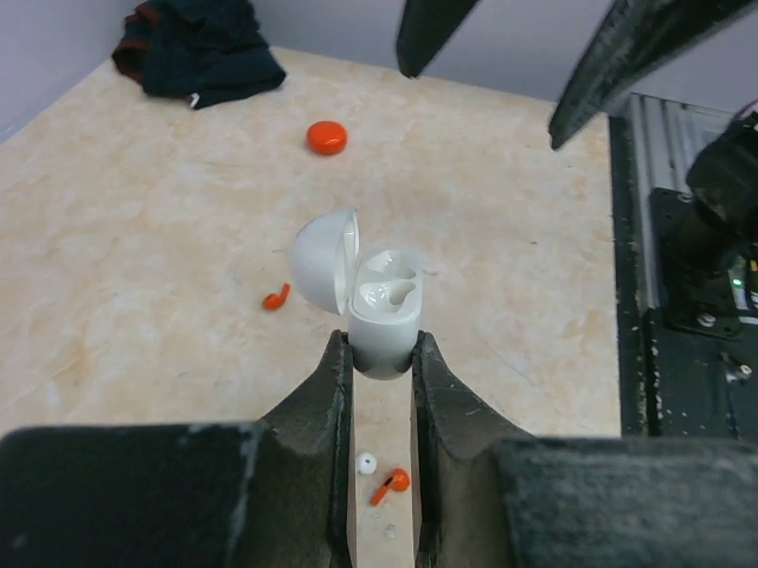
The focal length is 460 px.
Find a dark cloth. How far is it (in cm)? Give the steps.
Position in the image: (201, 52)
Opposite edges: (113, 54), (271, 54)
Apparent size = 271 - 113 = 158 px
Real size ≈ 21.4 cm
Distance = focal length * real size / apparent size = 460 * 21.4 / 158 = 62.3 cm
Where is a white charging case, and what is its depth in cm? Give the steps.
Position in the image: (377, 283)
Opposite edges: (316, 218), (414, 345)
Apparent size = sqrt((414 - 316)^2 + (345 - 218)^2) = 160 px
Real size ≈ 4.5 cm
Distance = focal length * real size / apparent size = 460 * 4.5 / 160 = 12.9 cm
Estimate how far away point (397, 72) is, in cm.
67.3
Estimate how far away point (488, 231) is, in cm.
49.7
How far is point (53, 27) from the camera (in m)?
0.570
